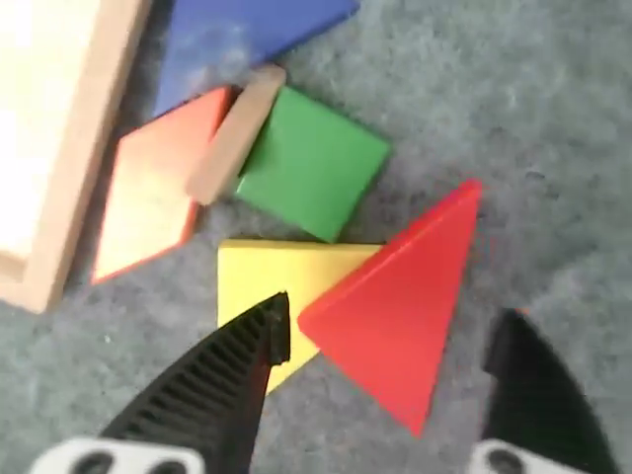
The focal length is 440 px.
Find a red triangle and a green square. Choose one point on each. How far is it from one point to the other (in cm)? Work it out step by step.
Red triangle: pixel (380, 323), depth ≈ 13.8 cm
Green square: pixel (312, 163), depth ≈ 13.2 cm
Gap in the image plane ≈ 5.3 cm
Depth gap = 13.8 - 13.2 = 0.6 cm
Distance = √(gap in the image plane² + depth gap²) = √(5.3² + 0.6²) = 5.3 cm
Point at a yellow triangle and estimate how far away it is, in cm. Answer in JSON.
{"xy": [255, 269], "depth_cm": 14.1}
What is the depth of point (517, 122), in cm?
13.7
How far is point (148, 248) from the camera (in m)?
0.136
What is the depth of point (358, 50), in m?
0.130
